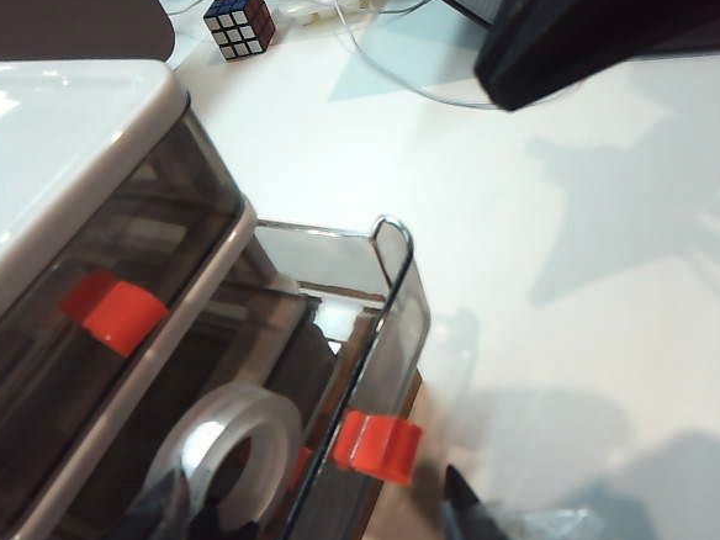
The camera depth at pixel (453, 91) is 53 cm.
The actual distance between pixel (607, 490) and pixel (495, 252) is close to 17 cm.
The direct distance between pixel (453, 91) and pixel (181, 281) works out to 42 cm.
The camera's distance to pixel (607, 490) is greater than its distance to pixel (43, 144) by 13 cm.
From the lens, pixel (495, 252) is about 40 cm away.
